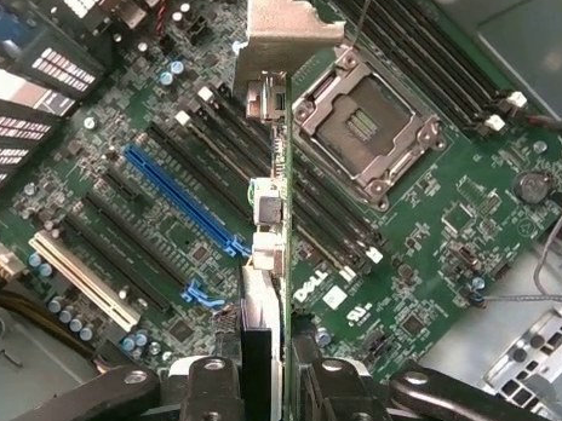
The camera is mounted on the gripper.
Suppose two copies of the motherboard near (x=422, y=185) slid sideways at the same speed in opposite directions. Which way, left or right, is the one that exits the photo first going?
right
Is it true that the part of the motherboard near (x=422, y=185) is anywhere but the right half of the image?
no
